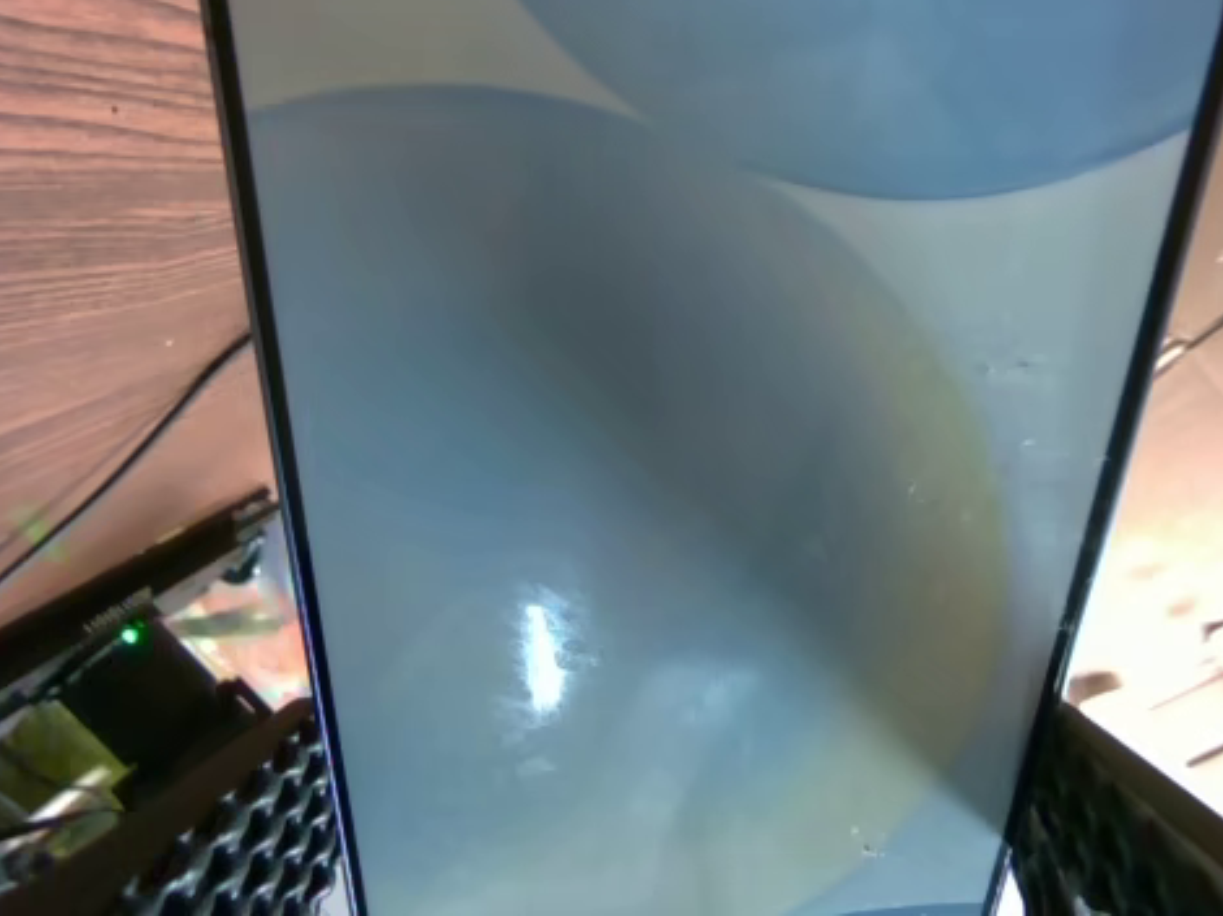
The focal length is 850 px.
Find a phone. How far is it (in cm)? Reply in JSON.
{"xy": [714, 243], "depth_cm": 6.6}
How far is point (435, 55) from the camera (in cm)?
6.0
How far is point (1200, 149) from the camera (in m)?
0.06
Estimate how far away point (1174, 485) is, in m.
0.84
